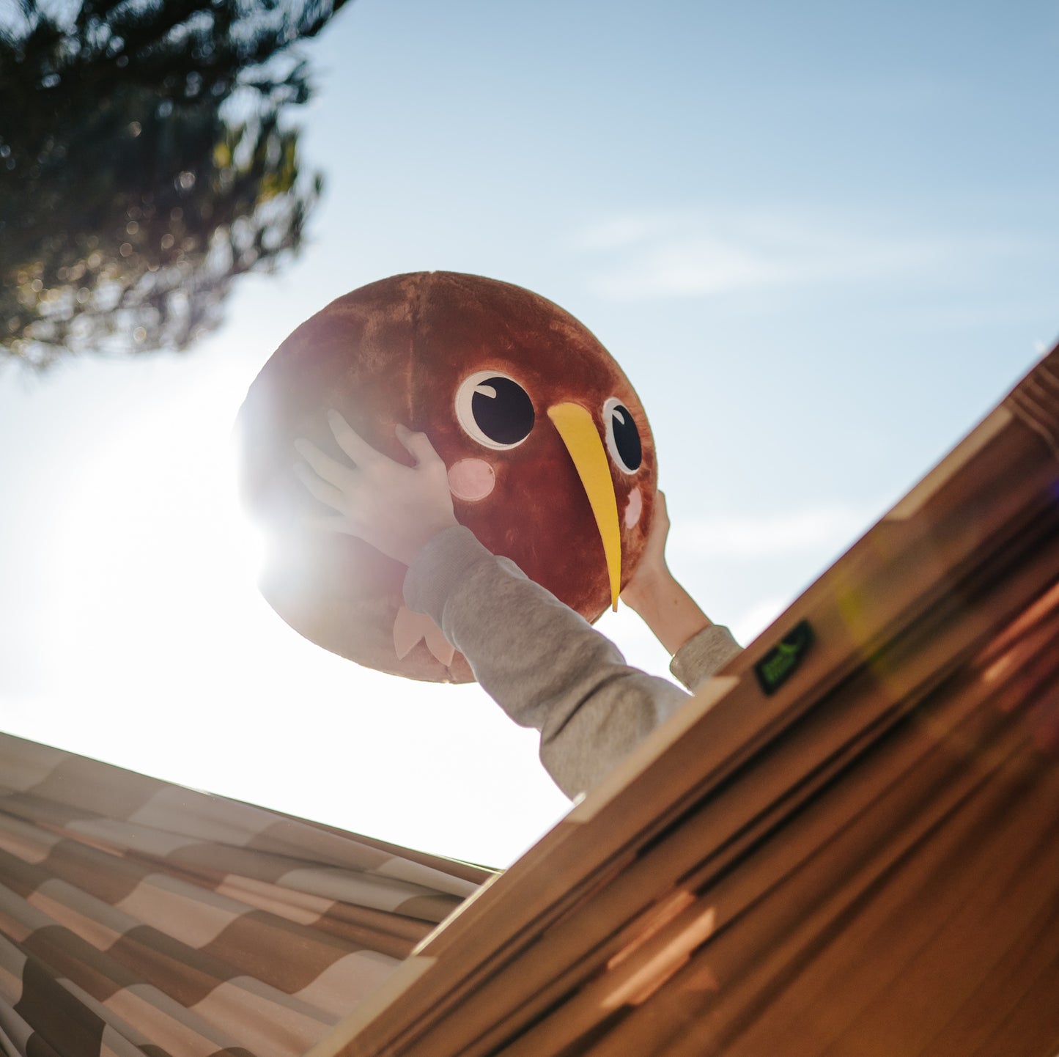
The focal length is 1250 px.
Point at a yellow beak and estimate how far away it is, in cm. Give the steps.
Position in the image: (592, 482)
Edge pixels: (571, 404), (615, 611)
Size in pixels = √((615 − 571)² + (611 − 404)²) = 212 px
Actual size ≈ 18.3 cm
Depth = focal length × actual size / size in pixels = 1250 × 18.3 / 212 = 107.9 cm
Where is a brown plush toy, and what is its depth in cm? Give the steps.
Position in the image: (487, 435)
Edge pixels: (245, 498), (643, 412)
Size in pixels = √((643 − 245)² + (498 − 412)²) = 407 px
Actual size ≈ 34.9 cm
Depth = focal length × actual size / size in pixels = 1250 × 34.9 / 407 = 107.2 cm
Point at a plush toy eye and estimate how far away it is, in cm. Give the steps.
Position in the image: (495, 410)
Edge pixels: (464, 379), (523, 440)
Size in pixels = √((523 − 464)² + (440 − 379)²) = 85 px
Actual size ≈ 7.1 cm
Depth = focal length × actual size / size in pixels = 1250 × 7.1 / 85 = 104.4 cm
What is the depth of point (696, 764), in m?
0.703
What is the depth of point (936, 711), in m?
0.711
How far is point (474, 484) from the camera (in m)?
1.034
